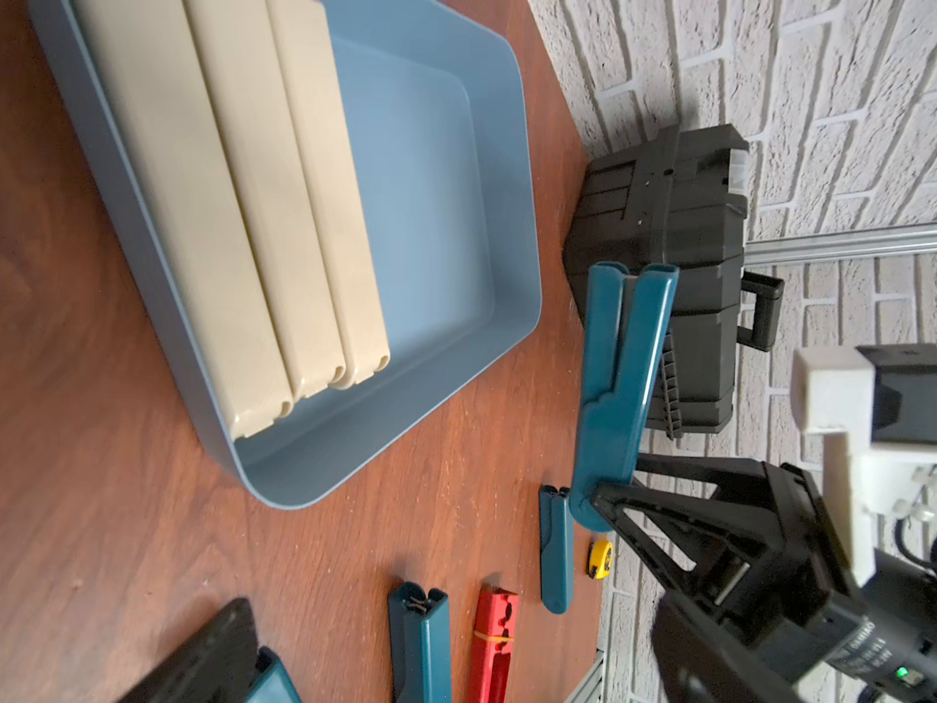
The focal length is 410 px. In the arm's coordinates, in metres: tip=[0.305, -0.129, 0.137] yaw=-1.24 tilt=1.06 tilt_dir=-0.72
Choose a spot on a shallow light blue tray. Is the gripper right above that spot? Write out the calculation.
Shallow light blue tray: at (429, 77)
Spot straight below the gripper: (195, 504)
Gap right in the image: about 0.142 m
Gap up in the image: about 0.232 m
Image right, in the arm's axes = (cos(yaw), sin(yaw)) = (cos(-1.24), sin(-1.24)) = (0.325, -0.946)
Image up, in the arm's axes = (-sin(yaw), cos(yaw)) = (0.946, 0.325)
Move = gap right * image right + gap up * image up = 0.142 * (0.325, -0.946) + 0.232 * (0.946, 0.325) = (0.266, -0.059) m
Target = tip + move = (0.305, -0.129) + (0.266, -0.059) = (0.571, -0.188) m
Distance to move = sqrt(0.266^2 + (-0.059)^2) = 0.272 m
Lined up (within 0.02 m)? 0.272 >= 0.02, so no
